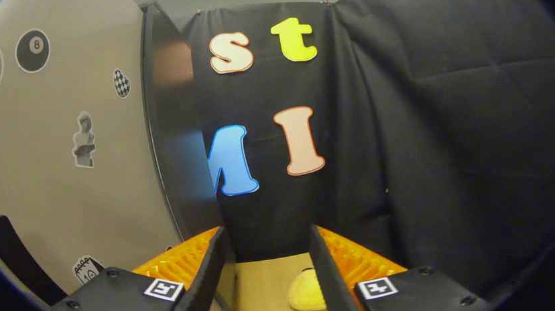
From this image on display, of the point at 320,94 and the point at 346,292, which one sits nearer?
the point at 346,292

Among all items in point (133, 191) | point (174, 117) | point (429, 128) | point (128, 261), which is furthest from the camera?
point (429, 128)

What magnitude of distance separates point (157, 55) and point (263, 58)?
25.44 inches

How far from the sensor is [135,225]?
0.714 ft

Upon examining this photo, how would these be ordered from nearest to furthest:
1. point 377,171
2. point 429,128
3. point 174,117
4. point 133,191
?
point 133,191 → point 174,117 → point 429,128 → point 377,171

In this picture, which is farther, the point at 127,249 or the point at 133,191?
the point at 133,191

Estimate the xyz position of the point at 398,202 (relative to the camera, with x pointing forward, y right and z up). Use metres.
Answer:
(0.697, 0.455, -0.206)

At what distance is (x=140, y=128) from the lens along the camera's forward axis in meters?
0.277

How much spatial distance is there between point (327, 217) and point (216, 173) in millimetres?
514

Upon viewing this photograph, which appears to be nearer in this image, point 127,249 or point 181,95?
point 127,249

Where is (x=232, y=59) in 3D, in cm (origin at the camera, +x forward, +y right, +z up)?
(84.1, -19.8, 48.0)

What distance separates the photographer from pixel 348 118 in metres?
0.863

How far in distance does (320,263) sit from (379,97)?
81.4 centimetres

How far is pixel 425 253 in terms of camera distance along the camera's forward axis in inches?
22.28

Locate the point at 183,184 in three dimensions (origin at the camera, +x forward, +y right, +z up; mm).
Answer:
(390, -185, -67)

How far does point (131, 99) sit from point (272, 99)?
2.180 feet

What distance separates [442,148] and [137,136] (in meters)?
0.781

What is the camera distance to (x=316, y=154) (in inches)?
34.45

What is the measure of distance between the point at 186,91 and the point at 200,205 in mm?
338

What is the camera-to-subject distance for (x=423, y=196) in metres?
0.604

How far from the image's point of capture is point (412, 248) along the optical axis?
24.38 inches

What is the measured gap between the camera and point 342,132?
871mm

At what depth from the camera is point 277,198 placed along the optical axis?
85.0 centimetres
